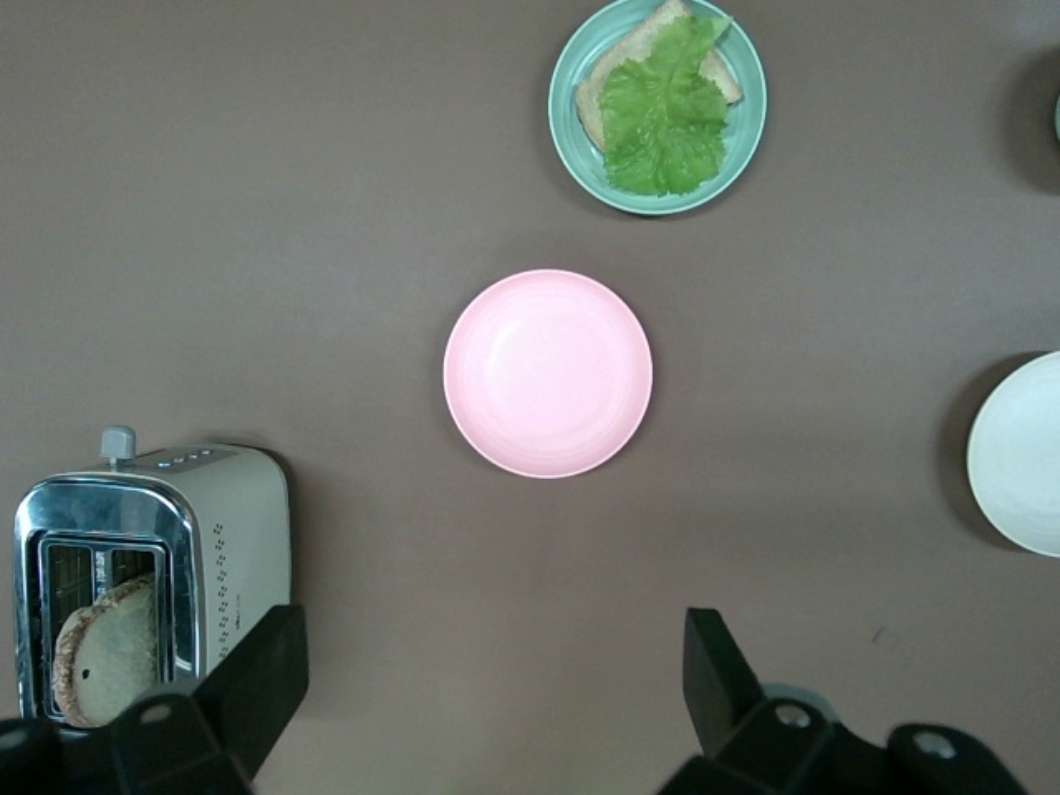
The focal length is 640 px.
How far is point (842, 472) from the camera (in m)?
0.628
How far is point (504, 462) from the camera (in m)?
0.628
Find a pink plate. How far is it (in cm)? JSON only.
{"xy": [547, 355], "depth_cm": 63.2}
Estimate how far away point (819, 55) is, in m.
0.594
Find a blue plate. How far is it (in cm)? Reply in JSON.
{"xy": [602, 32], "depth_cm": 59.5}
